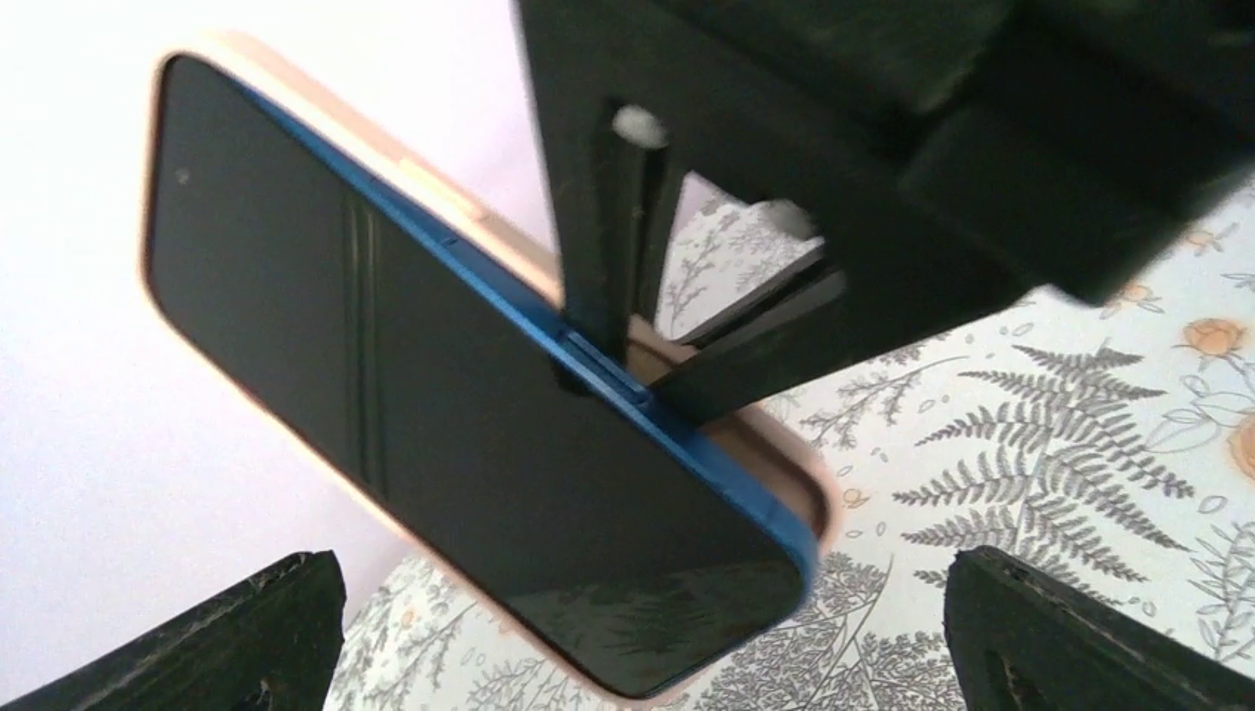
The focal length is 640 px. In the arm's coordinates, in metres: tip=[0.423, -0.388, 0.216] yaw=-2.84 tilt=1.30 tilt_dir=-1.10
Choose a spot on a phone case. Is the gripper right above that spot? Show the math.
Phone case: at (777, 458)
Where the gripper would land: below the image
Offset right in the image ≈ 0.020 m
Offset up in the image ≈ 0.026 m
Image right, in the arm's axes = (cos(yaw), sin(yaw)) = (cos(-2.84), sin(-2.84)) = (-0.955, -0.297)
Image up, in the arm's axes = (-sin(yaw), cos(yaw)) = (0.297, -0.955)
Move = offset right * image right + offset up * image up = 0.020 * (-0.955, -0.297) + 0.026 * (0.297, -0.955) = (-0.011, -0.031) m
Goal = tip + move = (0.423, -0.388) + (-0.011, -0.031) = (0.412, -0.419) m
Length of the move = sqrt((-0.011)^2 + (-0.031)^2) = 0.033 m
Lined up (within 0.02 m)? 0.033 >= 0.02, so no
